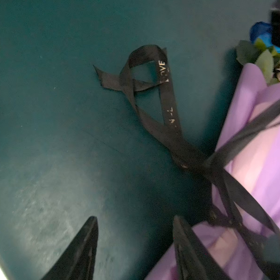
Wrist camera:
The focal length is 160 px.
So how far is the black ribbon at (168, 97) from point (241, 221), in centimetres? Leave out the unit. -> 18.3
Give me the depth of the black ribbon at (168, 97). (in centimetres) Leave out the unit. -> 25.4
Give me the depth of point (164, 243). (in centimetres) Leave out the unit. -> 21.1
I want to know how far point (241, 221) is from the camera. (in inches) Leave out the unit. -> 7.7
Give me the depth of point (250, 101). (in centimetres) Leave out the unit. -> 24.0
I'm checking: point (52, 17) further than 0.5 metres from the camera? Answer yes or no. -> No.
